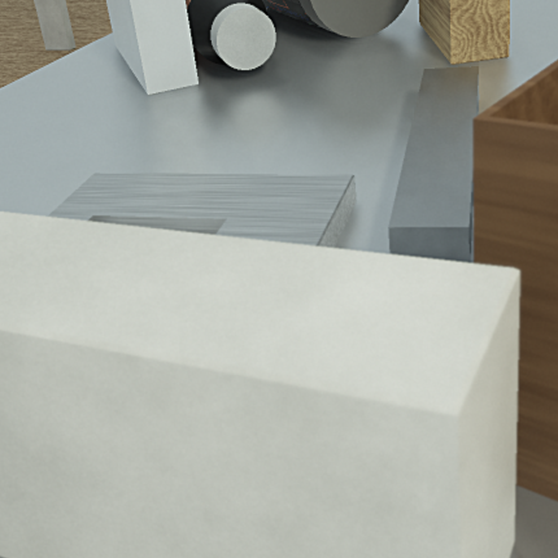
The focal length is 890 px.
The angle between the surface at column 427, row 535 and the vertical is 0 degrees.
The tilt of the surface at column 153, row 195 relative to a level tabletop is 0 degrees.
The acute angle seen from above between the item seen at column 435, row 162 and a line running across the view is 78 degrees.
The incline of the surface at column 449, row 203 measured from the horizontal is 0 degrees.
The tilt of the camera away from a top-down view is 60 degrees.
